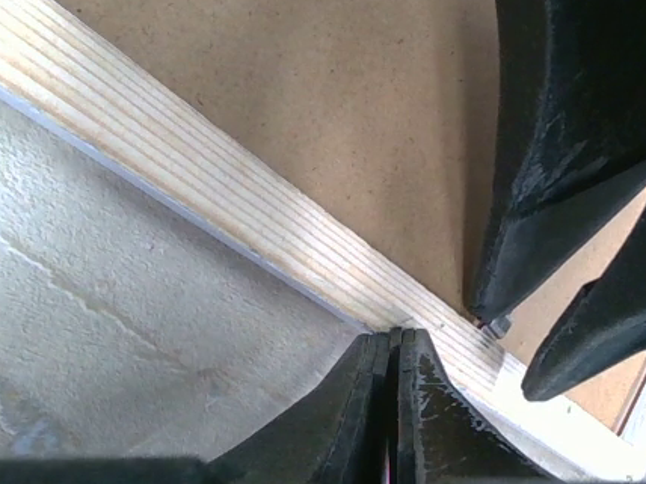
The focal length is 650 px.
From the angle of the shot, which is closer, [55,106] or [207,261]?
[55,106]

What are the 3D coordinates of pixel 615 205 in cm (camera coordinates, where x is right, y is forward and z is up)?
(7.1, 14.9, 0.9)

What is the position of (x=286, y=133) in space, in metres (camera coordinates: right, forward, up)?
(-0.007, 0.132, 0.022)

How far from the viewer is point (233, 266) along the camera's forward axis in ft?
0.471

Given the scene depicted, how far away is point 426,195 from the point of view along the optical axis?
0.505 feet

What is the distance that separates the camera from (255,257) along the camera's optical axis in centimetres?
12.6

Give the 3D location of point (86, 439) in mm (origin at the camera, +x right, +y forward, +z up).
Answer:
(-45, 136, -39)

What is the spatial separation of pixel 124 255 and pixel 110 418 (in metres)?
0.033

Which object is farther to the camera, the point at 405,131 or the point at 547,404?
the point at 547,404

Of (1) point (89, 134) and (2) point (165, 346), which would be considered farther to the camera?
(2) point (165, 346)

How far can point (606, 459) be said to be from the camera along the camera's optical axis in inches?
8.01

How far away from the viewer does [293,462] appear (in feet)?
0.255

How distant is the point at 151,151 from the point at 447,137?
72 millimetres

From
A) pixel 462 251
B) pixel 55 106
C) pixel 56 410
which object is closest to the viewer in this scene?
pixel 55 106

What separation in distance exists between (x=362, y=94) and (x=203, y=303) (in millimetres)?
56

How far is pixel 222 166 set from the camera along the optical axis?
119 mm

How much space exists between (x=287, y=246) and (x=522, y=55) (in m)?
0.056

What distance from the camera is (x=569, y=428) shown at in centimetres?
18.9

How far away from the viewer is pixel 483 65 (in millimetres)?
155

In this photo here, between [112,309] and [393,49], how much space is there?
0.258ft

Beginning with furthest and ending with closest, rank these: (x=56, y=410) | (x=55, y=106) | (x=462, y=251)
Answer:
(x=462, y=251) > (x=56, y=410) > (x=55, y=106)

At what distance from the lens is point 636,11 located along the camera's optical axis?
104 mm

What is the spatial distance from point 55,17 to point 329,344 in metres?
0.091
